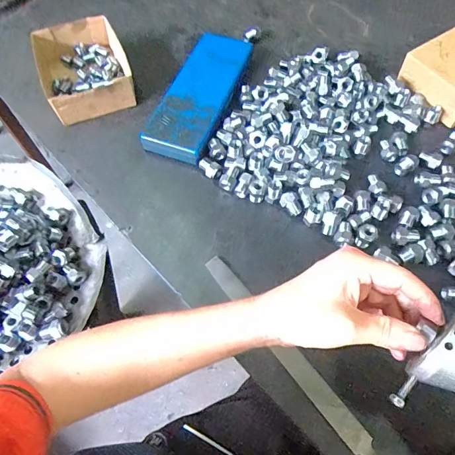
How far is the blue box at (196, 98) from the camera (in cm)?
58.5
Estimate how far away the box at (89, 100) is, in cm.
59.4
